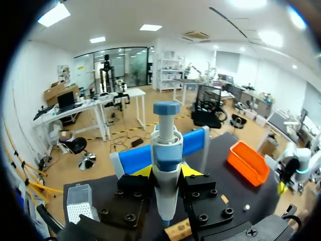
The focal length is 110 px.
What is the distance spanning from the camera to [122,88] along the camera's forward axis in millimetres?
1287

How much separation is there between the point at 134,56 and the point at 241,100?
17.415 feet

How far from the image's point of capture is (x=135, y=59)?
4.594 metres

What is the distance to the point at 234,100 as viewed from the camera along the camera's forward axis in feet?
12.914

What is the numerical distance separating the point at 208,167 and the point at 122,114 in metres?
2.488

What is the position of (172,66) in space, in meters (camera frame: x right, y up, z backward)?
(0.309, 2.638, -4.225)

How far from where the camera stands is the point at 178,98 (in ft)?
12.301

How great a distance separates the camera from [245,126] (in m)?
2.368

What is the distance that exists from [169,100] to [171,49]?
2471 mm

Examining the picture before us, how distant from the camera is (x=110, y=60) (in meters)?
4.012

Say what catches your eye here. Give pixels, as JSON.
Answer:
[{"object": "pipette", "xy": [166, 145]}]

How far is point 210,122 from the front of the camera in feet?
4.953

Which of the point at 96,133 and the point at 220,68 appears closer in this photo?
the point at 96,133

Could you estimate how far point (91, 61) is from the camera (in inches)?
138.98

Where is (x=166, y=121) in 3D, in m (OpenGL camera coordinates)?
(0.001, 0.003, -0.078)

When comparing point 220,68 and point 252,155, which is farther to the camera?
point 220,68

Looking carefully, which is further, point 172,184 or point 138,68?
point 138,68

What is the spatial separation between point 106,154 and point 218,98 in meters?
2.033
